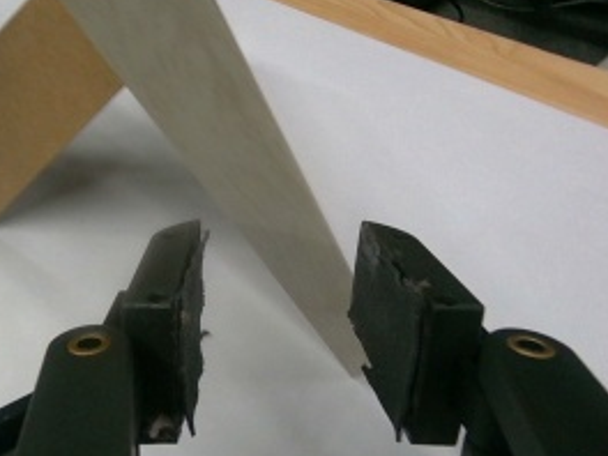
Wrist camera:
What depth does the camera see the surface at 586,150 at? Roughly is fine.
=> 31 centimeters
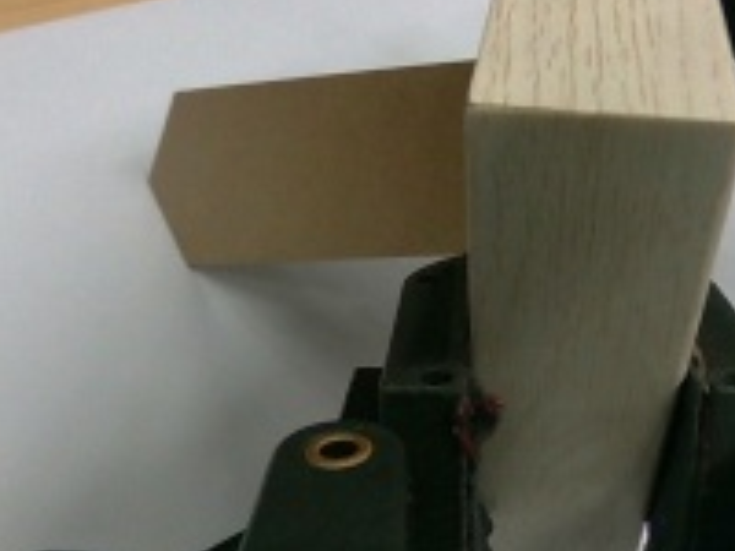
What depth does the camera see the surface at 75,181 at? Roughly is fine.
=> 31 centimeters
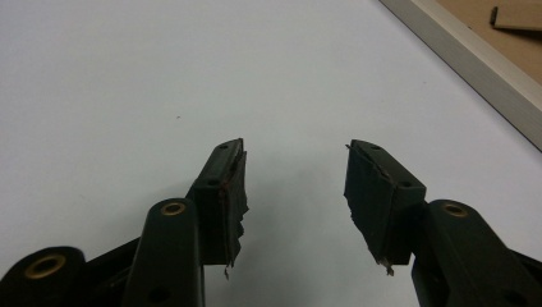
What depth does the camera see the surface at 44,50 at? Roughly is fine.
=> 19 centimeters
